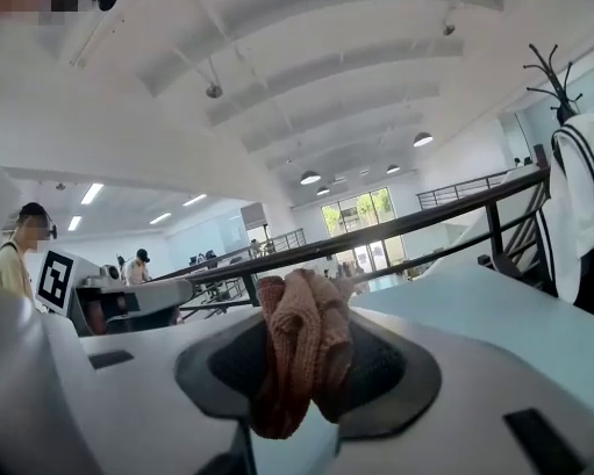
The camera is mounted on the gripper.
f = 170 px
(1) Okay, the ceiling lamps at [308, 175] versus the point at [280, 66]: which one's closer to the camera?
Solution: The point at [280, 66].
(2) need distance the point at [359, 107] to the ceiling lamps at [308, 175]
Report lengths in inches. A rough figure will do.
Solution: Around 84 in.
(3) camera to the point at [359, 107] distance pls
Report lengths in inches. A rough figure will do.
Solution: Around 134 in.
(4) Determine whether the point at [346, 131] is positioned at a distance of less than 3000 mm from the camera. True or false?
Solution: False.
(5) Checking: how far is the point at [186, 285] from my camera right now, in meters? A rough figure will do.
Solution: Around 0.19 m.
